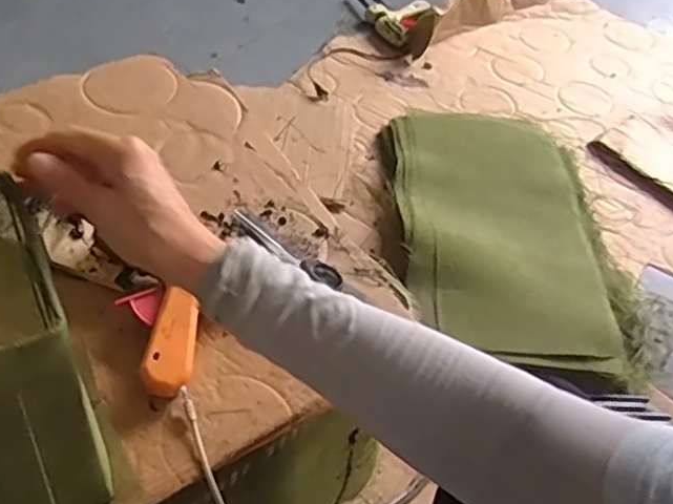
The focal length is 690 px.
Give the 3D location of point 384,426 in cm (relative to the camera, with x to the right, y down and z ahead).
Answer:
(2.8, 10.5, 41.2)

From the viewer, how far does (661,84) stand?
1.683 m

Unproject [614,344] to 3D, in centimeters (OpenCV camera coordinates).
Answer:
(42.3, 14.7, 110.7)

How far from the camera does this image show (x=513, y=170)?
1380 millimetres

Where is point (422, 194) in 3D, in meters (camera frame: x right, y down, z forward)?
(0.148, -0.097, 1.268)

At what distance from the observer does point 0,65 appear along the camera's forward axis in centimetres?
146.2

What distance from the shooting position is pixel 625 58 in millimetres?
1738

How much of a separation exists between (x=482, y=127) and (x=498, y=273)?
395mm

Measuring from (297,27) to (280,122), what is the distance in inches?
14.97

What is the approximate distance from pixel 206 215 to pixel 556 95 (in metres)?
1.072

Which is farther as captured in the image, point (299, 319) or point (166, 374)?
point (166, 374)

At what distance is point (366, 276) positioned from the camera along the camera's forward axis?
29.24 inches

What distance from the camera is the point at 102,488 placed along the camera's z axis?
1.726 feet

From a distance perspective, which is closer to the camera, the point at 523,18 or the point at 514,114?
the point at 514,114

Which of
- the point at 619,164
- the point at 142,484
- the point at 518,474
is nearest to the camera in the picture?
the point at 518,474

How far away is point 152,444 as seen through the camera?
58.8 centimetres

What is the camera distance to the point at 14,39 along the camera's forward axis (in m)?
1.477

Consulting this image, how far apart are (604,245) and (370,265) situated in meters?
0.720

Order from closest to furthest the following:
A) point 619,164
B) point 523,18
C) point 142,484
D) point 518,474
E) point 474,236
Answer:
point 518,474 → point 142,484 → point 474,236 → point 619,164 → point 523,18

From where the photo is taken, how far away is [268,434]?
23.89 inches

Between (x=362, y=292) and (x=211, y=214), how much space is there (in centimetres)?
19.1

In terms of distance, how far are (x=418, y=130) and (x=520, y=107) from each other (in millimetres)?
287

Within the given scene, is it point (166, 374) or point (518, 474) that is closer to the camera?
point (518, 474)
